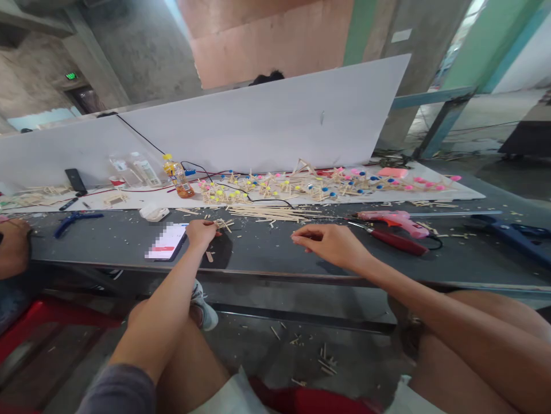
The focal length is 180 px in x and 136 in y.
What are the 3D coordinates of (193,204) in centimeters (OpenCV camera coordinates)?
(-31.3, -1.4, 64.5)

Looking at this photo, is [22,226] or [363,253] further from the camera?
[22,226]

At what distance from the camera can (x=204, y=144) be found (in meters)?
0.74

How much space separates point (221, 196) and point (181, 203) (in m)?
0.17

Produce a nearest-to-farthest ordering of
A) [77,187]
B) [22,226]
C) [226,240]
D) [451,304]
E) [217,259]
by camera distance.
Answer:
[451,304] → [217,259] → [226,240] → [22,226] → [77,187]

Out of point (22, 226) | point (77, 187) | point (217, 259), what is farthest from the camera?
point (77, 187)

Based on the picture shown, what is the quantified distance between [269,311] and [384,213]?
0.61 m

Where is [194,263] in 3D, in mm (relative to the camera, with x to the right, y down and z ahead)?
(-162, 152, 340)

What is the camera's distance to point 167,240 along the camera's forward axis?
0.46m

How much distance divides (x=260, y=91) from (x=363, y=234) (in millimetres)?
650

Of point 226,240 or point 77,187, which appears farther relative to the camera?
point 77,187

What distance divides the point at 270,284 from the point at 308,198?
796mm

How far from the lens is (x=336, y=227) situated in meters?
0.33

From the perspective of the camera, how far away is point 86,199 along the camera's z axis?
2.433 feet

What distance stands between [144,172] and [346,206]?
846mm

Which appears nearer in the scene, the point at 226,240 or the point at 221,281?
the point at 226,240

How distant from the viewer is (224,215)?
57.2 centimetres

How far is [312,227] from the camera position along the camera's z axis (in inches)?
13.79

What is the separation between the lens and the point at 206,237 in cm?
39.3

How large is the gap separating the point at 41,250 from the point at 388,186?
116.3 cm

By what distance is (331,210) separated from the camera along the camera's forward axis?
1.920 ft

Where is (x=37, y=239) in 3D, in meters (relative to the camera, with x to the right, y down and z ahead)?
(-0.894, 0.167, 0.496)

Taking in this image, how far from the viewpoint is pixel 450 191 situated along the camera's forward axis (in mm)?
620
